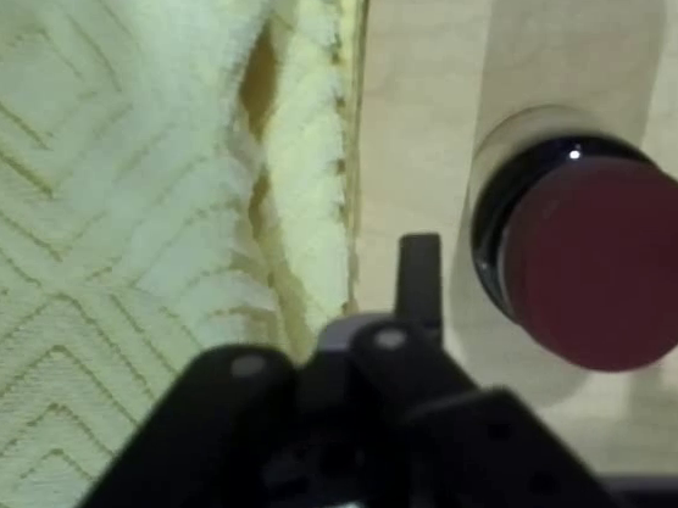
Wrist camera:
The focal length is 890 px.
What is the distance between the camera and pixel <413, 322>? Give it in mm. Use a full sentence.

The depth of pixel <413, 322> is 128 millimeters.

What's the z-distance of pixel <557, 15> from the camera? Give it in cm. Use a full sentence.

From where the picture was taken, pixel <557, 15> is about 23.7 centimeters away.

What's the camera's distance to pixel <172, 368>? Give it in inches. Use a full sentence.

The z-distance from the camera to pixel <172, 368> is 9.6 inches.

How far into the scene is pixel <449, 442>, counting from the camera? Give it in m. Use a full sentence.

The z-distance from the camera to pixel <449, 442> is 0.095 meters.

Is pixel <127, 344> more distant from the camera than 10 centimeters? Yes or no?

Yes

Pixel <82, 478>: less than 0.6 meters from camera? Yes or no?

Yes

